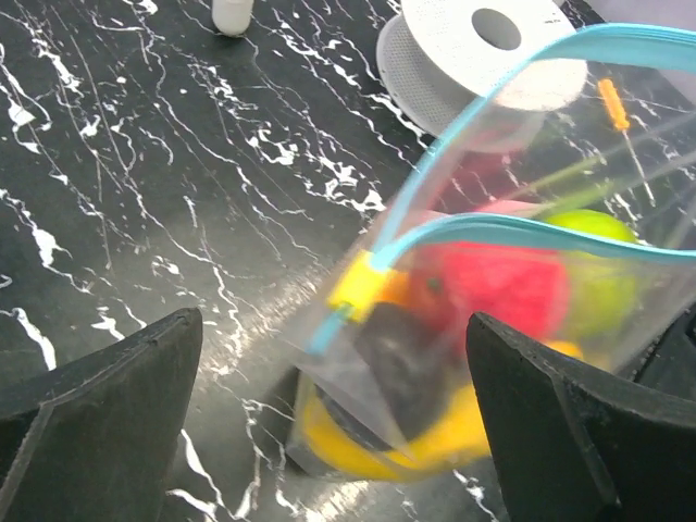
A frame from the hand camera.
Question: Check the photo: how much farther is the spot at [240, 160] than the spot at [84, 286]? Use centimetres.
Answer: 7.5

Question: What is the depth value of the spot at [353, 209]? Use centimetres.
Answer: 39.8

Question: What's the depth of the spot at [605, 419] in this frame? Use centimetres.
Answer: 7.3

